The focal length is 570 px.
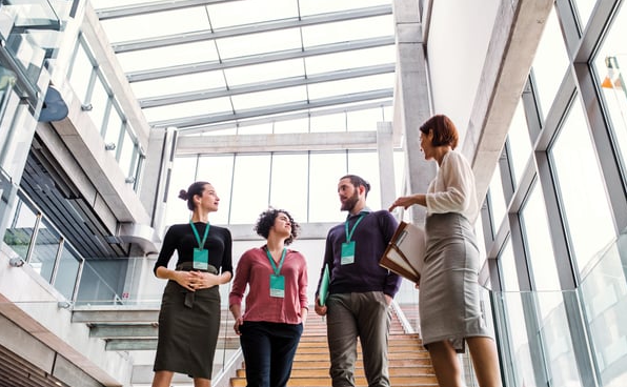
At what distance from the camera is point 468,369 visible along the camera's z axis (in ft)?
13.5

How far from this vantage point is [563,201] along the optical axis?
673 centimetres

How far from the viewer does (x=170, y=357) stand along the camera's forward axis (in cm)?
336

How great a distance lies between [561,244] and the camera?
6.61 m

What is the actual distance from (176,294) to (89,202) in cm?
1291

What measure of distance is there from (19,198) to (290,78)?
1235 centimetres

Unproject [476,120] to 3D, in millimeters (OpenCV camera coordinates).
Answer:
(2271, -1022, 7918)

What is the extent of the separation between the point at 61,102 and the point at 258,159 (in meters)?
11.6

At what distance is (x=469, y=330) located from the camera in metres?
2.71

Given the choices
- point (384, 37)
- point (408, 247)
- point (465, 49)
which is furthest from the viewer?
point (384, 37)

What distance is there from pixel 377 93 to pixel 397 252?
1963 cm

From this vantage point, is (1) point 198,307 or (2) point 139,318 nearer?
(1) point 198,307

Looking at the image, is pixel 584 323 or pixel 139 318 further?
pixel 139 318

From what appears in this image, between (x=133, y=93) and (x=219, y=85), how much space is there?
3.06 metres

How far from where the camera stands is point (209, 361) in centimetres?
347

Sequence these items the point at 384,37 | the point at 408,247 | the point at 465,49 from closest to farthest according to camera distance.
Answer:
the point at 408,247 < the point at 465,49 < the point at 384,37

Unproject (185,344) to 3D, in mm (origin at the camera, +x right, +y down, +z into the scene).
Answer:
(-770, 909, 3412)

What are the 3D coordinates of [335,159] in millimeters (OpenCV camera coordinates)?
(847, -1343, 22250)

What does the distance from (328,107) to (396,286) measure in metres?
19.4

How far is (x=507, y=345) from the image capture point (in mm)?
3668

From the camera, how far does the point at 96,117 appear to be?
15.8 m

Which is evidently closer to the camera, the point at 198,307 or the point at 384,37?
the point at 198,307

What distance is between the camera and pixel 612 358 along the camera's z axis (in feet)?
10.6
